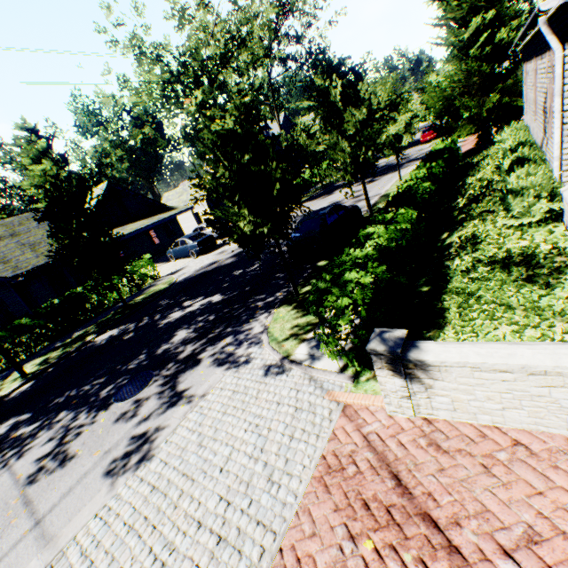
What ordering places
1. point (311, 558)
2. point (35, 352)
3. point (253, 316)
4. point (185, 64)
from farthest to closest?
point (185, 64), point (35, 352), point (253, 316), point (311, 558)

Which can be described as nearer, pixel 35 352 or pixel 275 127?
pixel 35 352

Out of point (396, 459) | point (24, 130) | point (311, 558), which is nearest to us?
point (311, 558)

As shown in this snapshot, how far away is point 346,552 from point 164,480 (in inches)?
127

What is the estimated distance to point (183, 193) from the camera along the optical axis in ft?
125

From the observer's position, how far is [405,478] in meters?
3.47

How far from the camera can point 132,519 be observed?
4.38 m

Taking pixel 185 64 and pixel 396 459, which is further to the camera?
pixel 185 64

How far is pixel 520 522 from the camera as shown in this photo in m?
2.67

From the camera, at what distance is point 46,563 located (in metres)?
4.26

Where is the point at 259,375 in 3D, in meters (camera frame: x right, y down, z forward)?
(-0.55, 2.07, 6.41)

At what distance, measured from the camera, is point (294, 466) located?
14.1 ft

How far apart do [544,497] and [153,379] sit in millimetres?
8080

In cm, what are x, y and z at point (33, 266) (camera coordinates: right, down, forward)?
(-1897, -131, 2148)

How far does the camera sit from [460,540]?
276 cm

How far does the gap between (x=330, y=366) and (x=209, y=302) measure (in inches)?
291

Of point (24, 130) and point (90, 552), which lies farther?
point (24, 130)

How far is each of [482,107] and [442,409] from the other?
19.4m

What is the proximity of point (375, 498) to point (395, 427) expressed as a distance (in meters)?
1.00

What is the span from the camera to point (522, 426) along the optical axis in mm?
3334

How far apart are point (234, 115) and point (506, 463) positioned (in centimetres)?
779

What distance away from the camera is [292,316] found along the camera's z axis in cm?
819

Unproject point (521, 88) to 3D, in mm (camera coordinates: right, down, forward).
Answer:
(12787, -10541, 15297)
